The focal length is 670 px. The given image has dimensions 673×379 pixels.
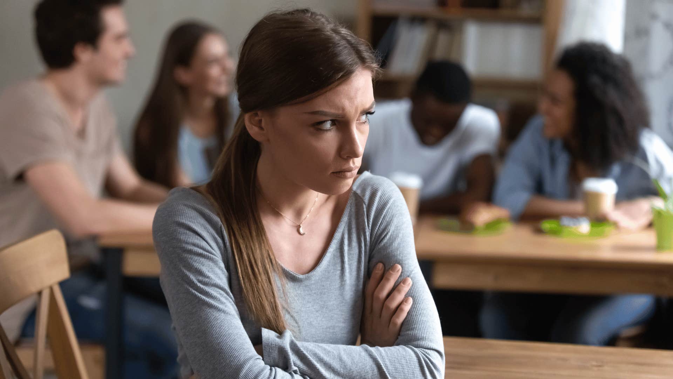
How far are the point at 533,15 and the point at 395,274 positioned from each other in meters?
2.69

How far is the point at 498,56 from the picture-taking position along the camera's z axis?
139 inches

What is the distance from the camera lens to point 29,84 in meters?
2.19

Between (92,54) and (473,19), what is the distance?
6.64 ft

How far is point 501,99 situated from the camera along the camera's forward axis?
372cm

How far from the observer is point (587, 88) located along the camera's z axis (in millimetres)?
2312

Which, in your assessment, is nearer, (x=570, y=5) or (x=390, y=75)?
(x=570, y=5)

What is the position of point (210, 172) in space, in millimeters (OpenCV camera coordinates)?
(-530, -72, 2840)

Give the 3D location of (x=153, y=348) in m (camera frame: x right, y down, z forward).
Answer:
(-0.59, 0.51, 2.16)

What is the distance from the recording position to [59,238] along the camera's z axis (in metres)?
1.26

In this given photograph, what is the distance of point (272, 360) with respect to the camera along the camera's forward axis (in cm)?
104

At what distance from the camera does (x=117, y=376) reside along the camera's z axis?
196cm

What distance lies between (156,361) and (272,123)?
1.39 meters

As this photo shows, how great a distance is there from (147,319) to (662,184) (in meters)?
1.71

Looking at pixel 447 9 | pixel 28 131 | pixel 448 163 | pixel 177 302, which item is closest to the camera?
pixel 177 302

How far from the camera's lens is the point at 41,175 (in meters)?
2.04

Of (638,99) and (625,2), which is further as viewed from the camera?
(625,2)

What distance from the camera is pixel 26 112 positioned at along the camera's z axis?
83.3 inches

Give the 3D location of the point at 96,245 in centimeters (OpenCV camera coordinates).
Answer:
(-82, 19, 232)

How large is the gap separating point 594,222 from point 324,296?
123 centimetres

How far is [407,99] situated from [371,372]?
2244mm

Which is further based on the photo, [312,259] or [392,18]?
[392,18]

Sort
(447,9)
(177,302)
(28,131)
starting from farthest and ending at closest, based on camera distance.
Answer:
1. (447,9)
2. (28,131)
3. (177,302)
